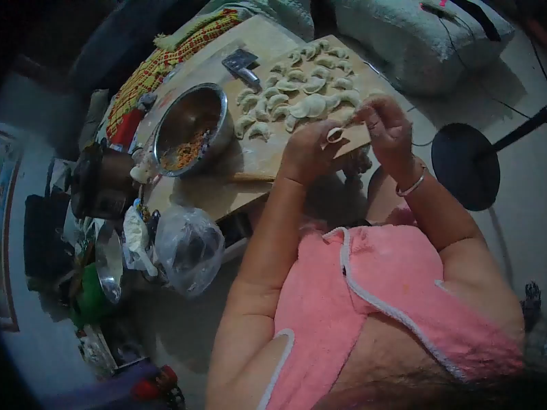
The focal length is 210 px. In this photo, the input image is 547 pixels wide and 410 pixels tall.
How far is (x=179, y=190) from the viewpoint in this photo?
555mm

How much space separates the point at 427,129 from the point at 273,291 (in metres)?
1.011

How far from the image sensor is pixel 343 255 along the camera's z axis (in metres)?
0.267

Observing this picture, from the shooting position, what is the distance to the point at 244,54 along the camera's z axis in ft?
1.945

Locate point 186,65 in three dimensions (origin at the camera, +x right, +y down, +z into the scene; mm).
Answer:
(-431, -654, 775)

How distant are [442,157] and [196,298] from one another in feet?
3.634

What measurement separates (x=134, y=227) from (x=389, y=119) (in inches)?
30.19

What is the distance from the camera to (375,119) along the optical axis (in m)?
0.229

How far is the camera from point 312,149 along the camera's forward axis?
0.305m

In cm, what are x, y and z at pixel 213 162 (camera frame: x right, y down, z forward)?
(-15.2, -10.7, 51.0)

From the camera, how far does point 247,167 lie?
49.2 centimetres

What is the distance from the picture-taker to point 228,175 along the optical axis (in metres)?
0.509

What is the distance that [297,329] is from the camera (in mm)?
202

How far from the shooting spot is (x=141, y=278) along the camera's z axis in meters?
0.598

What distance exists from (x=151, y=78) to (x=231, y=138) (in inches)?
39.74

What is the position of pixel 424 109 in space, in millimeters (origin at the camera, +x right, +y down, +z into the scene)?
(715, -484, 753)

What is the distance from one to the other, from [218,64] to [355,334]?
0.900 meters
